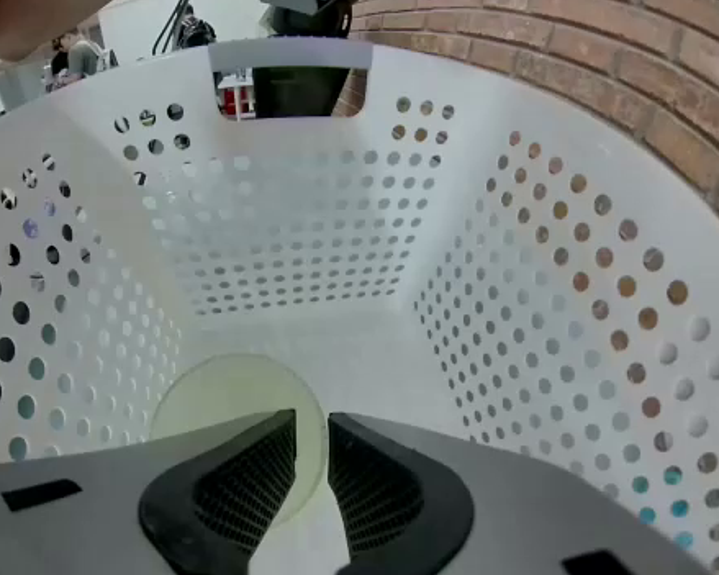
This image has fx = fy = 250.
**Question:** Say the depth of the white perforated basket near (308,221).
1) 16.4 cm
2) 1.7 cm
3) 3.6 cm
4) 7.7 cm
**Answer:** 1)

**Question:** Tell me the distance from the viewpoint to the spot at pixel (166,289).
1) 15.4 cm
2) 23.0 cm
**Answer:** 1)

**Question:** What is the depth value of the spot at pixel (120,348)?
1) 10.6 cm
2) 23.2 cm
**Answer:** 1)

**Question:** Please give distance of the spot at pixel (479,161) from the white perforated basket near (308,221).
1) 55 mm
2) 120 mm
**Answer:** 2)

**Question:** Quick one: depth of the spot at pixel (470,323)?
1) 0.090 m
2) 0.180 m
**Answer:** 2)

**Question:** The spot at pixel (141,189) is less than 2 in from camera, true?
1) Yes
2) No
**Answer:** 2)

